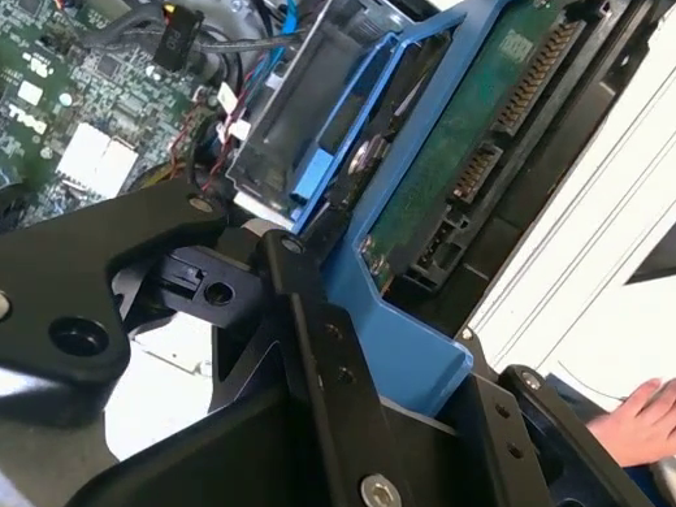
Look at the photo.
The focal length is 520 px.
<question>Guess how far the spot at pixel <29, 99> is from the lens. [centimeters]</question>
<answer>The estimated depth of the spot at pixel <29, 99> from the camera is 38.3 cm.</answer>
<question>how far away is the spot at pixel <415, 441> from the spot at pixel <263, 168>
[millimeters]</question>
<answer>The segment joining the spot at pixel <263, 168> and the spot at pixel <415, 441> has a length of 225 mm.</answer>
